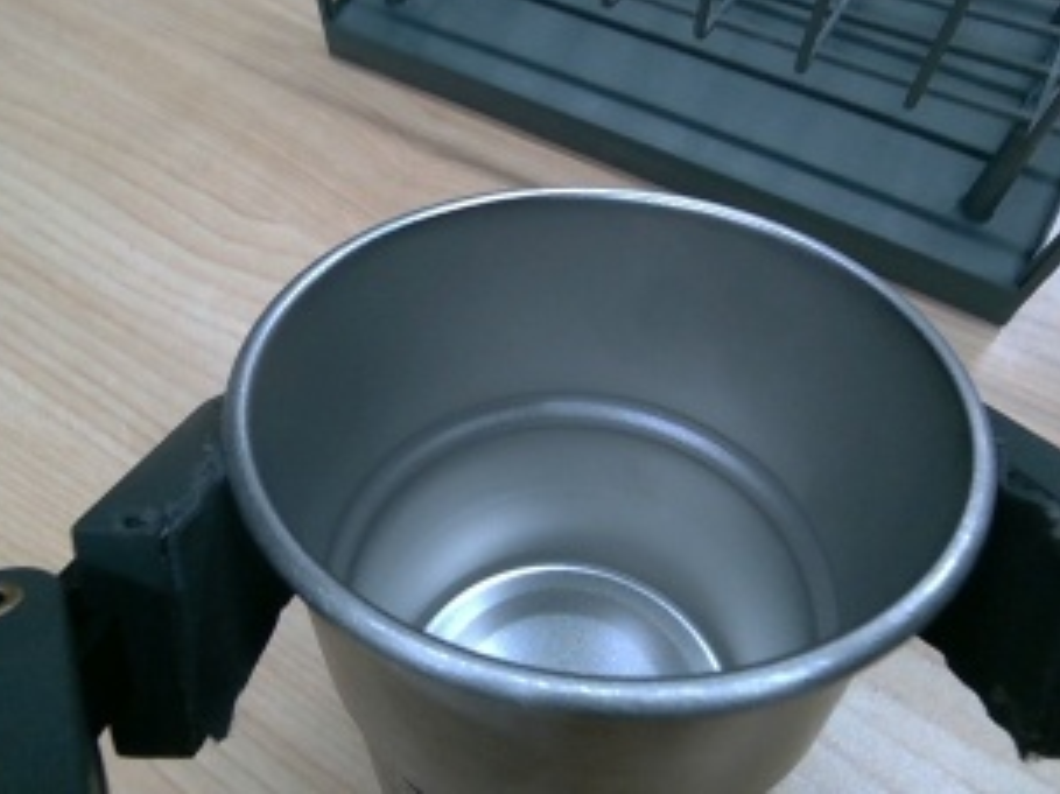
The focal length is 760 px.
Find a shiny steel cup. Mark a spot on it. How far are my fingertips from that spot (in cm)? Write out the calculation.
Where the fingertips would meet: pixel (580, 418), depth: about 11.2 cm
Shiny steel cup: pixel (610, 459), depth: about 11.9 cm
Forward = object depth - fingertip depth = 11.9 - 11.2 = 0.7 cm
Right of the fingertips: about 0.5 cm
Down from the fingertips: about 0.7 cm
Straight-line distance = sqrt(forward^2 + right^2 + down^2) = sqrt(0.7^2 + 0.5^2 + 0.7^2) = 1.1 cm
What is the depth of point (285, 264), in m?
0.22
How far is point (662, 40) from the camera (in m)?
0.23
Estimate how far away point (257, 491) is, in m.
0.07
